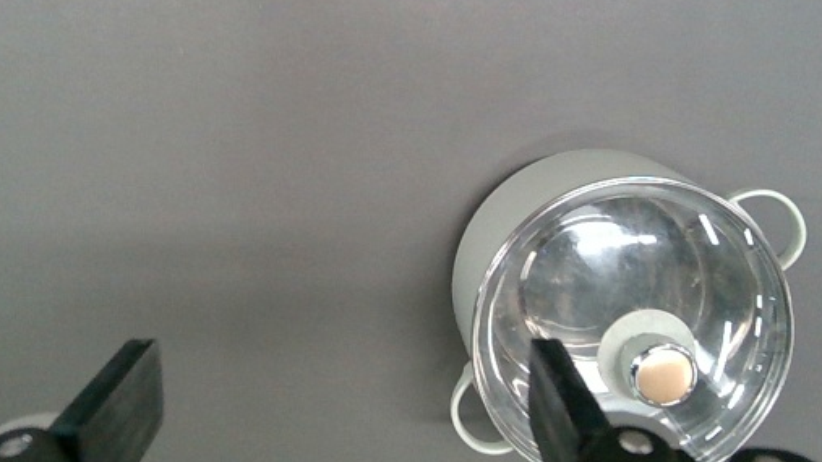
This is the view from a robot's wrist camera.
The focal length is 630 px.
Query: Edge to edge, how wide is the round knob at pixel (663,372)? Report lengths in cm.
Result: Roughly 4.5 centimeters.
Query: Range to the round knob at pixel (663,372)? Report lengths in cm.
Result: Roughly 40.7 centimeters.
